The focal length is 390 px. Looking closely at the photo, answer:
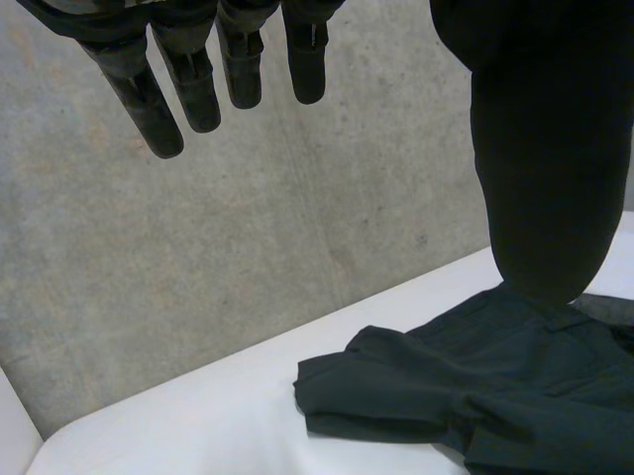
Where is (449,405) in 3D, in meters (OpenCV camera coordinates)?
(0.137, 0.172, 0.404)

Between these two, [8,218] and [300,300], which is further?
[300,300]

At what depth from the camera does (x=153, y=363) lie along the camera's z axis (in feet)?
2.268

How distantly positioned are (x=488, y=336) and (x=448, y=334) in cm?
5.8

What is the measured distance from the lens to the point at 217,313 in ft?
2.337

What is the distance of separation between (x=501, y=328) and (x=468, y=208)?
350mm

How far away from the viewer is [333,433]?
453 mm

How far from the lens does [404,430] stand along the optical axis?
42.1 centimetres

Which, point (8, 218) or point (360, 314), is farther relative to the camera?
point (360, 314)

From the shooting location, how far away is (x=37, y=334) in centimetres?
62.8

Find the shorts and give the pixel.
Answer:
(466, 387)

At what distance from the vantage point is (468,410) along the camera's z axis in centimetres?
38.7

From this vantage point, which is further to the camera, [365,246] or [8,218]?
[365,246]

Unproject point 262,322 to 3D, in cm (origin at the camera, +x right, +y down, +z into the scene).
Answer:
(-10.6, 15.5, 74.1)

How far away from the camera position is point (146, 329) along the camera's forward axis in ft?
2.224

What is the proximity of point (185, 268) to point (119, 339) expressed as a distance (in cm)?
16.6

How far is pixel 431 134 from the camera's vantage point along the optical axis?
2.583 feet

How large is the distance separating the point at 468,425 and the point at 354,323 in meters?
0.347
